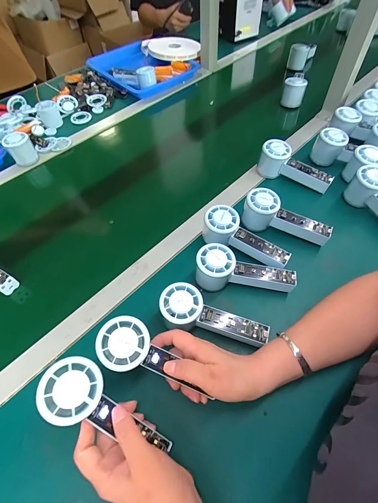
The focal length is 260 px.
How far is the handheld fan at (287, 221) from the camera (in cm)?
47.1
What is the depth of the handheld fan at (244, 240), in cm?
44.4
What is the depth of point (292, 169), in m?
0.52
